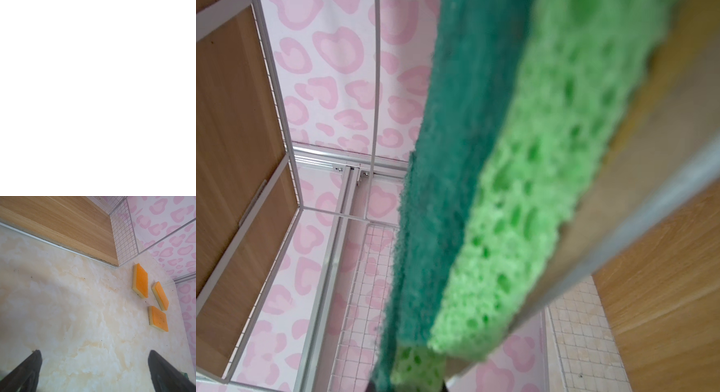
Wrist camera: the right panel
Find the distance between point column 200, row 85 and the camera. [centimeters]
13.8 centimeters.

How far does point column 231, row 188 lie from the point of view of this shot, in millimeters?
180 millimeters.

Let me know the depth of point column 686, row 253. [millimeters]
291 millimeters.

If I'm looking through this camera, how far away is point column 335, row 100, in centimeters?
45.5 centimeters.

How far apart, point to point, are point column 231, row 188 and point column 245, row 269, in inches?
3.0 inches.

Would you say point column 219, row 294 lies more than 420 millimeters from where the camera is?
No.

